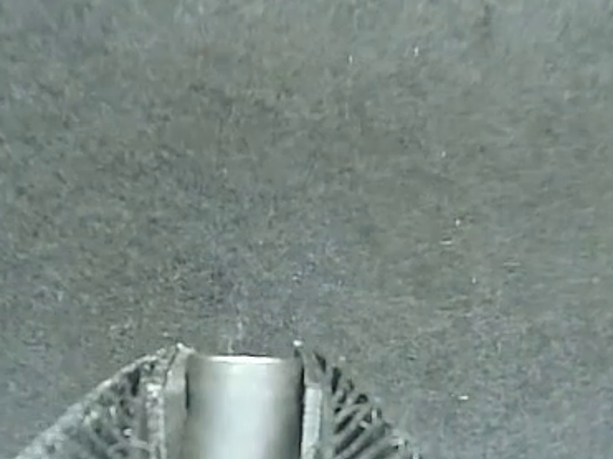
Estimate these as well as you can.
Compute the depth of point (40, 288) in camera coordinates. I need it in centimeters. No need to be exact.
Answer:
16 cm.
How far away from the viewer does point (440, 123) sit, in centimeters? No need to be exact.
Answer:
16 cm.
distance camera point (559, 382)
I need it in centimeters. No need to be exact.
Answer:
16 cm.
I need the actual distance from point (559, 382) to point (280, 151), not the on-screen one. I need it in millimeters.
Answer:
76 mm.
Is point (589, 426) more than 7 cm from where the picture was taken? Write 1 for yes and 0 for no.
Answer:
1
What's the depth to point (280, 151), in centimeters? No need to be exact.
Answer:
16 cm.
